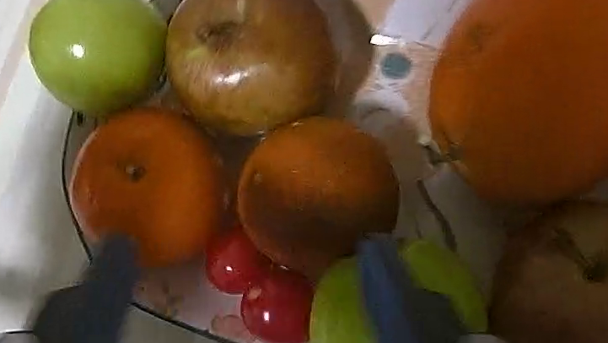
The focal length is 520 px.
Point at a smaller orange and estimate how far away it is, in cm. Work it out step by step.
Position in the image: (147, 179)
Edge pixels: (80, 151), (221, 219)
Apparent size = √((221 − 80)² + (219 − 151)²) = 157 px
Actual size ≈ 6.0 cm
Distance from the camera = focal length × actual size ÷ apparent size = 520 × 6.0 ÷ 157 = 19.9 cm
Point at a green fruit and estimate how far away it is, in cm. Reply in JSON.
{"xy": [96, 42], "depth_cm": 19.3}
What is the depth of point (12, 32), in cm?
30.5
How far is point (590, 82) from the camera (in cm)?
12.4
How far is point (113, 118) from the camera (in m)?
0.200
